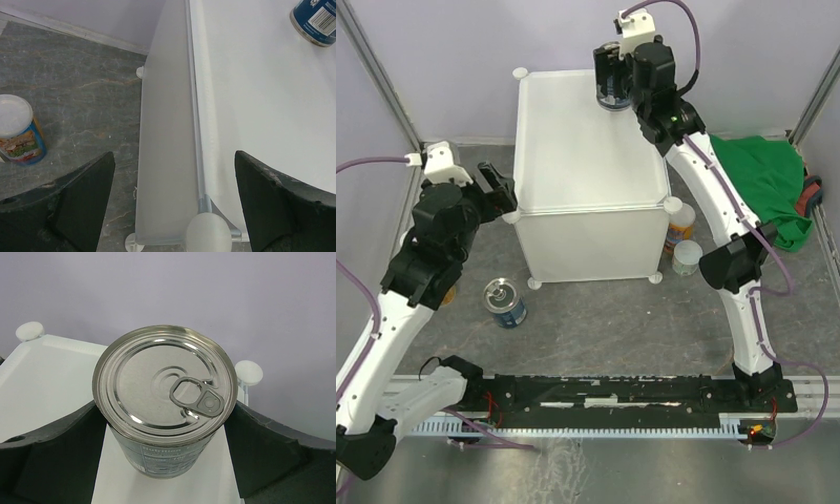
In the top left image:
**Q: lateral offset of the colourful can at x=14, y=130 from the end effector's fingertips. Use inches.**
Seen from the wrist camera, the colourful can at x=14, y=130 is offset from the fingertips by 8.7 in to the left.

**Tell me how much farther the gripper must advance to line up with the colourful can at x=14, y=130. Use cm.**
Along the gripper's pointing direction, the colourful can at x=14, y=130 lies ahead of the fingertips by 11.2 cm.

